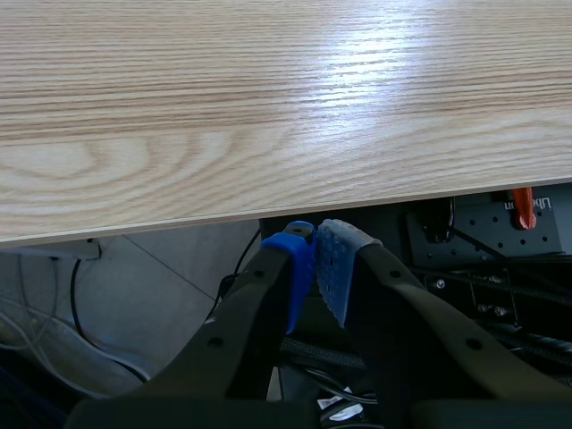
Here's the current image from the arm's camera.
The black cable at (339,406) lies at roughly 330 millimetres from the camera.
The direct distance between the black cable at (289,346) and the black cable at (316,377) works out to 39 millimetres.
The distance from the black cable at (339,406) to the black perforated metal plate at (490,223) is 260 millimetres.
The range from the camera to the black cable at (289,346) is 340 millimetres.
